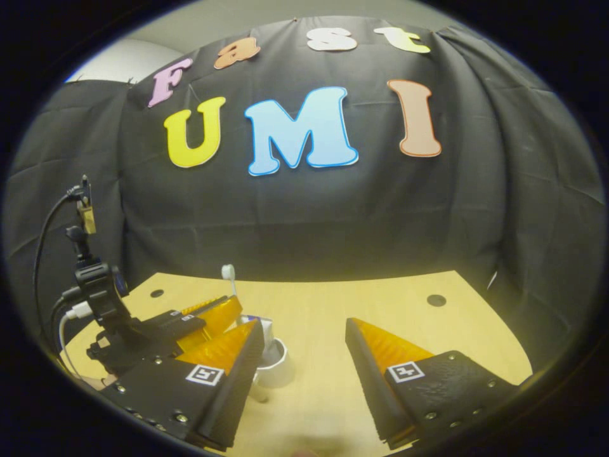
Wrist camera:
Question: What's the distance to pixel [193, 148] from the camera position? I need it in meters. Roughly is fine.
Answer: 0.66

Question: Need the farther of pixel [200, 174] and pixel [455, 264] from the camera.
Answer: pixel [200, 174]

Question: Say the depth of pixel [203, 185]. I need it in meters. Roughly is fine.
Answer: 0.67

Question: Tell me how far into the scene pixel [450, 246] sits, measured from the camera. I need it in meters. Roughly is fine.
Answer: 0.56

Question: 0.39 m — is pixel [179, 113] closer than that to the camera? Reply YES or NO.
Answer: NO.

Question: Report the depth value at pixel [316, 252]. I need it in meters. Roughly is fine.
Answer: 0.63

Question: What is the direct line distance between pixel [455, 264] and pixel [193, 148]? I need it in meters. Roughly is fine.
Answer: 1.10

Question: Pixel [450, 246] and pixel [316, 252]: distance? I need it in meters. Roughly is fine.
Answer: 0.46

